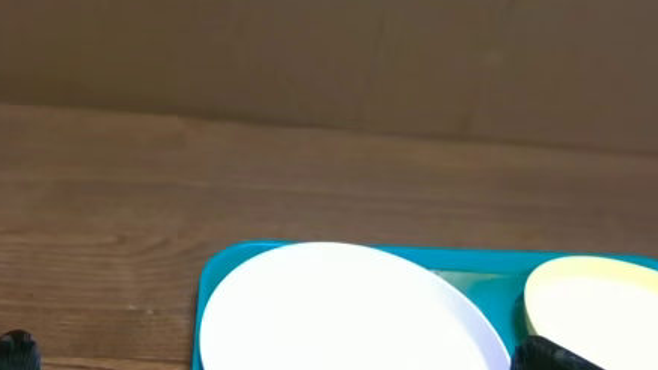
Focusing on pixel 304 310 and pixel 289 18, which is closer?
pixel 304 310

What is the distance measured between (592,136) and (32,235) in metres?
0.686

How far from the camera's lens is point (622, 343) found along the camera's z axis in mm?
365

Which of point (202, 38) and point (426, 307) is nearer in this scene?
point (426, 307)

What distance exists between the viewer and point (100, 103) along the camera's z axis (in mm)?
581

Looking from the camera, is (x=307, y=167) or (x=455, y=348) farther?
(x=307, y=167)

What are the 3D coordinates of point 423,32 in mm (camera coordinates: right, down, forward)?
(109, -179, 589)

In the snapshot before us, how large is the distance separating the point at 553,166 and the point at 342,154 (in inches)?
10.60

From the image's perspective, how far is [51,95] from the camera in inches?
22.36

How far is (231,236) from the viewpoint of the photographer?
401mm

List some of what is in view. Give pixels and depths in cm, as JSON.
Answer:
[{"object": "white plate", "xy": [350, 327], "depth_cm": 32.9}, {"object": "cardboard wall", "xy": [274, 17], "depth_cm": 55.4}]

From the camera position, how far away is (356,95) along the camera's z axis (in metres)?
0.619

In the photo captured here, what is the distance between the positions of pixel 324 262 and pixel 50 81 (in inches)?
16.81

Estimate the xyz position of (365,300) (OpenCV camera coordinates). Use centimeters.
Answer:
(2.5, 8.2, 35.4)

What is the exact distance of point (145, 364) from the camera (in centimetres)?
27.8

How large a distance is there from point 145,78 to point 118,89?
37 millimetres

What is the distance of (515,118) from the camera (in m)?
0.669

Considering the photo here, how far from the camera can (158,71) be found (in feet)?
1.866
